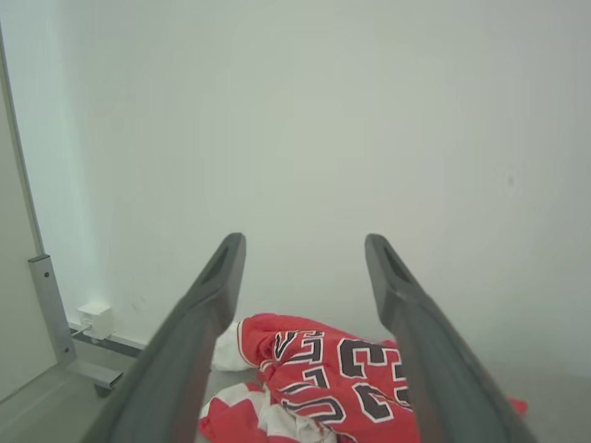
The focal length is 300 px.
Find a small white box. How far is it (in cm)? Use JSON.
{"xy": [95, 315], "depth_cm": 85.4}
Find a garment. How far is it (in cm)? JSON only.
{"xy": [331, 374], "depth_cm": 27.3}
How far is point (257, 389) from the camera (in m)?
0.330
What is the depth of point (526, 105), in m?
0.465
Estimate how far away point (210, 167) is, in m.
0.671
